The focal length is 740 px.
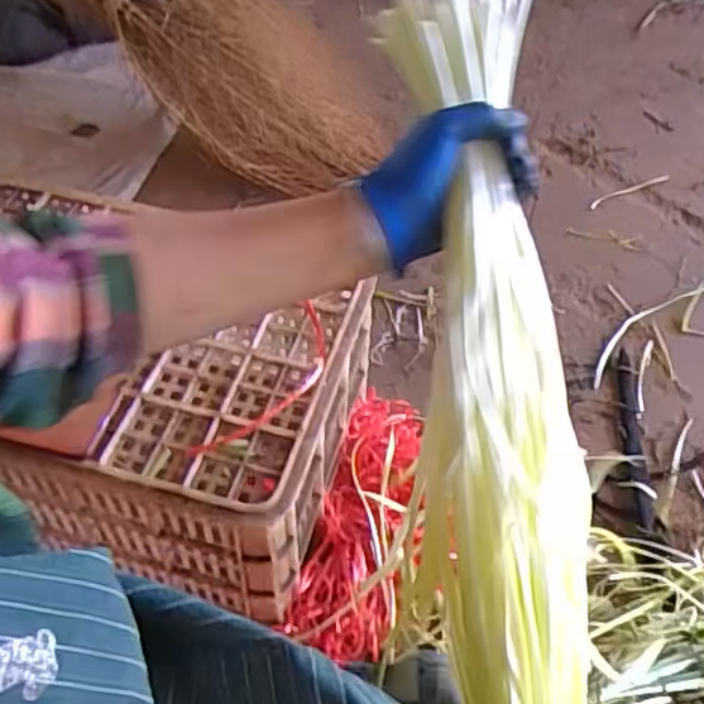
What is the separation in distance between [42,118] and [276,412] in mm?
928

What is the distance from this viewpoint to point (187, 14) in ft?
3.693

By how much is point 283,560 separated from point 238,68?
0.803 meters

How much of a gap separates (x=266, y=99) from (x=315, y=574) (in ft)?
2.444

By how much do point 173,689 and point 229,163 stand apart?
3.091 ft

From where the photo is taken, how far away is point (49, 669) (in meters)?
0.266

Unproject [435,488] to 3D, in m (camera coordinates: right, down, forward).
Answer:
(0.051, 0.083, 0.454)

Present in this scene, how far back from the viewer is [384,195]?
0.437 meters

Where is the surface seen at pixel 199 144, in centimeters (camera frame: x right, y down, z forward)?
(-24.1, -32.6, 116.8)

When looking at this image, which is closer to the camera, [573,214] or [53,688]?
[53,688]

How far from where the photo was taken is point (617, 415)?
0.975 metres

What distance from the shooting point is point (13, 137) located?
1283mm

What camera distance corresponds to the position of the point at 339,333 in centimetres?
70.3

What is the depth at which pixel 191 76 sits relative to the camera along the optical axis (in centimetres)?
114.1

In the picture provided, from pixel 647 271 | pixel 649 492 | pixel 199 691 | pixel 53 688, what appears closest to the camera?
pixel 53 688

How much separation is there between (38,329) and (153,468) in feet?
0.879

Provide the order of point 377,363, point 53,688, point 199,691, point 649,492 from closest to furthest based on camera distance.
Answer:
point 53,688 < point 199,691 < point 649,492 < point 377,363

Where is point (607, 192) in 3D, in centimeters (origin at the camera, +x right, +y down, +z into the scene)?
(44.1, -27.5, 127.7)

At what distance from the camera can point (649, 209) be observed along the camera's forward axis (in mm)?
1246

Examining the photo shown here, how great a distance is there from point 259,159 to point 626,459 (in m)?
0.707

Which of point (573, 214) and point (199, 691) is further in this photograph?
point (573, 214)

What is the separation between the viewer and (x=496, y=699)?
403 mm

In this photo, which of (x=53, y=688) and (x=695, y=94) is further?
(x=695, y=94)
